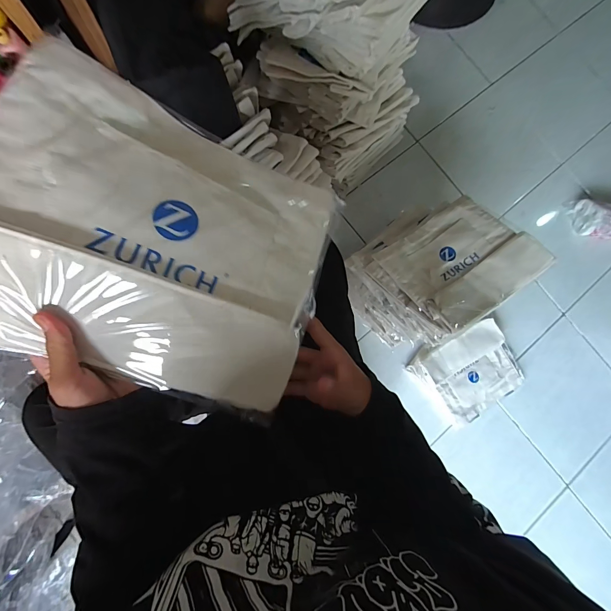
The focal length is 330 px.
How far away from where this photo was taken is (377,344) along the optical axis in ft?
3.412

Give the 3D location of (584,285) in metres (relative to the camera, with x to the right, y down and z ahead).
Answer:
(0.970, -0.070, 1.132)

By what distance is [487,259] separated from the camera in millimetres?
732

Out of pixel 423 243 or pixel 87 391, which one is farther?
pixel 423 243

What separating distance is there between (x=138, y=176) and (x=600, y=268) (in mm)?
1508

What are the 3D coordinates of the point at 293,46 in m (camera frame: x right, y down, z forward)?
(-0.028, -0.586, 0.737)

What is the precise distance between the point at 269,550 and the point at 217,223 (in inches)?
11.92

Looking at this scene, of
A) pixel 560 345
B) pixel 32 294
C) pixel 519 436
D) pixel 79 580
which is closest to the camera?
pixel 32 294

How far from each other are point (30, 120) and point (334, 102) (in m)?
0.663

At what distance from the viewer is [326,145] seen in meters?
0.889

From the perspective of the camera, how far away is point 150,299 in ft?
0.852

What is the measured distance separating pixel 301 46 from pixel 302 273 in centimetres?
68.7

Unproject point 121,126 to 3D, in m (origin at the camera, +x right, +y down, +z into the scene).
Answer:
(-0.158, -0.153, 0.279)

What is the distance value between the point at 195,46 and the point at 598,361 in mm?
1506

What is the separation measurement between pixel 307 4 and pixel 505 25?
120.3cm

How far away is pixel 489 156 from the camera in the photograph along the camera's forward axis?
1247 millimetres

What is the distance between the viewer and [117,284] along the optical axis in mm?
249

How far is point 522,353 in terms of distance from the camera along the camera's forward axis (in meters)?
1.203

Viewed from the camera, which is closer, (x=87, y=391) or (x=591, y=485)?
(x=87, y=391)

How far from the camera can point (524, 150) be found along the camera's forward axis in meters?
1.228

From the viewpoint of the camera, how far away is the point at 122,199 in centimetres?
25.6

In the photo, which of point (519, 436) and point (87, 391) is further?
point (519, 436)

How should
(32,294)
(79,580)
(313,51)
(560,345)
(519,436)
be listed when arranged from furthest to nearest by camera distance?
(560,345) > (519,436) > (313,51) > (79,580) > (32,294)
